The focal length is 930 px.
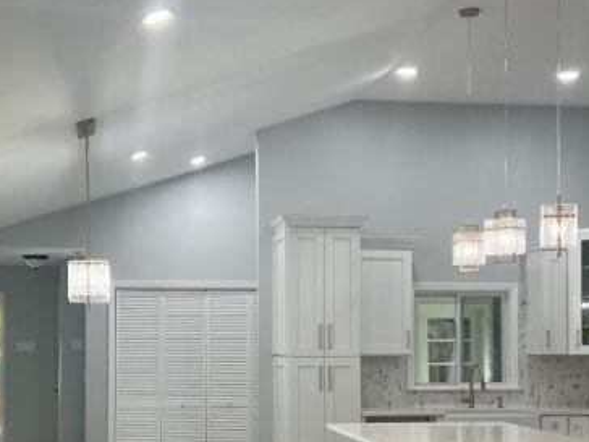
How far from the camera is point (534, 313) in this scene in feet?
26.2

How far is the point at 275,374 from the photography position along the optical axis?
25.4 ft

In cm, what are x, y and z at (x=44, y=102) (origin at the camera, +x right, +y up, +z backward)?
(-130, 61, -484)

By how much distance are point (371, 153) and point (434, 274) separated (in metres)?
1.19

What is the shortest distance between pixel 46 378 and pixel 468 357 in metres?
5.15

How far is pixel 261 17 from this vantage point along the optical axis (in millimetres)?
4720

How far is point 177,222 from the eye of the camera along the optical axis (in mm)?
8920

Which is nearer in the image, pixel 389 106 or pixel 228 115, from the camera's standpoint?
pixel 228 115

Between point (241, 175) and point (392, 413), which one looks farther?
point (241, 175)

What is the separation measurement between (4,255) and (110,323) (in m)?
1.39

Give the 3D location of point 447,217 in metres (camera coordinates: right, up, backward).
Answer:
(1.33, 0.02, -8.22)

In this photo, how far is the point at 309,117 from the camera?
811 cm

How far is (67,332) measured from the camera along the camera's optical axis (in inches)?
388

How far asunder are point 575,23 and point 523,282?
2649 mm

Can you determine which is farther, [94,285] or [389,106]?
[389,106]

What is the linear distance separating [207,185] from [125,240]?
37.6 inches

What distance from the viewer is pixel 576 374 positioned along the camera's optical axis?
26.4 ft

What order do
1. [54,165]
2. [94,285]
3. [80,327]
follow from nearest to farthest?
[94,285] < [54,165] < [80,327]

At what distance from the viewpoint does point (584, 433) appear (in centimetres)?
745

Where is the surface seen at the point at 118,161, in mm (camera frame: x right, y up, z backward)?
(-1375, 463, -7261)

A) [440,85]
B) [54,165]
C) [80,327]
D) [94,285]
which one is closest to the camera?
[94,285]

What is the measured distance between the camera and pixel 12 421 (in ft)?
34.6

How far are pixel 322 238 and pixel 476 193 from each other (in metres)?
1.62
